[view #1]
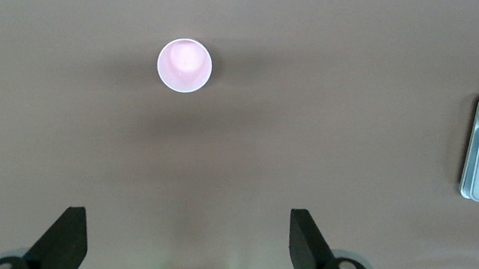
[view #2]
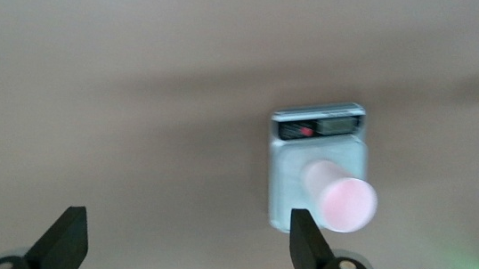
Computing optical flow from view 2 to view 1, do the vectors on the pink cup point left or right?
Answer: left
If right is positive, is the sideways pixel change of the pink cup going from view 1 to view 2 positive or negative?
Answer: positive
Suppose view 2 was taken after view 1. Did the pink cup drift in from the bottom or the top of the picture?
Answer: the top
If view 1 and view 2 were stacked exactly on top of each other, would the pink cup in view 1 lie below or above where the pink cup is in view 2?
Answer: above
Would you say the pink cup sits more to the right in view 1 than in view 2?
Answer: no
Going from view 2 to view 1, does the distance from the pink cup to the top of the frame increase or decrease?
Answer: decrease
